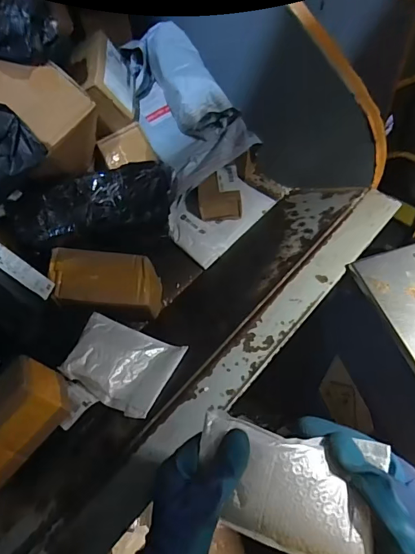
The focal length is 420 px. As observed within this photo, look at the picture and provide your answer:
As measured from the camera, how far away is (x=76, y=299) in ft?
2.185

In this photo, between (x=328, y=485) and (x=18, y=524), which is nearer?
(x=328, y=485)

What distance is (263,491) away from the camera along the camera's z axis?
371 mm

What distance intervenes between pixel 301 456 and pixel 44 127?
20.66 inches

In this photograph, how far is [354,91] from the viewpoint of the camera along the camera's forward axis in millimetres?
676

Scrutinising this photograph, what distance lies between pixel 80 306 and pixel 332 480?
1.565ft

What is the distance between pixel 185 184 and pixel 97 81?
217 millimetres

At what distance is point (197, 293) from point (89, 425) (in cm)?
29.4

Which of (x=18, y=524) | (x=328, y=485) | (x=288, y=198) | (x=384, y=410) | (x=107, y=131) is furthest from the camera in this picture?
(x=288, y=198)

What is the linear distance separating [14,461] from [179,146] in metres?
0.564

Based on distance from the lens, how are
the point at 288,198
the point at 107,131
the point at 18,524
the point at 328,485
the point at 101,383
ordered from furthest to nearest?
1. the point at 288,198
2. the point at 107,131
3. the point at 101,383
4. the point at 18,524
5. the point at 328,485

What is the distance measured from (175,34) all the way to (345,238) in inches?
18.94

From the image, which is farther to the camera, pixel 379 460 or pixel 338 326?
pixel 338 326

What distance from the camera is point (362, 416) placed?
77.1 cm

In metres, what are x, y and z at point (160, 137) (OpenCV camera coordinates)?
(-0.087, -0.258, 0.787)

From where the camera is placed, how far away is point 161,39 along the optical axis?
0.757 meters

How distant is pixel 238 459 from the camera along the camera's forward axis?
14.41 inches

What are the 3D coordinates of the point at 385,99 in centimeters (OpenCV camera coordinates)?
(49.5, -49.2, 117.8)

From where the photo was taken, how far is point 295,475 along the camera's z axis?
367mm

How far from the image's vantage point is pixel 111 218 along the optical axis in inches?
26.24

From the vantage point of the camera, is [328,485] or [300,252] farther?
[300,252]

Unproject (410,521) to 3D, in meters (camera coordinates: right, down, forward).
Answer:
(0.158, 0.190, 0.330)

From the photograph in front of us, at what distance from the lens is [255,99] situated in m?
0.907
